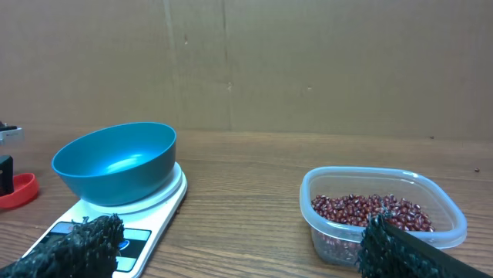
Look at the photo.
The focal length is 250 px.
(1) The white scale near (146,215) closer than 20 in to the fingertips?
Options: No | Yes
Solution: Yes
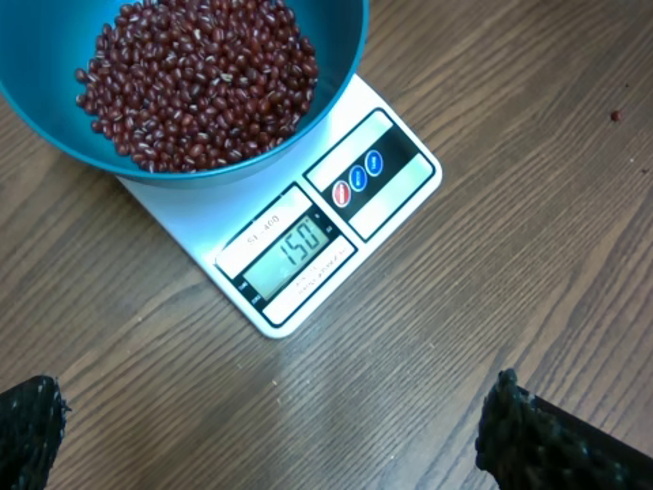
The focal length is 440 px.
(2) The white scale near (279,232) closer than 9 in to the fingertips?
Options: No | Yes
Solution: Yes
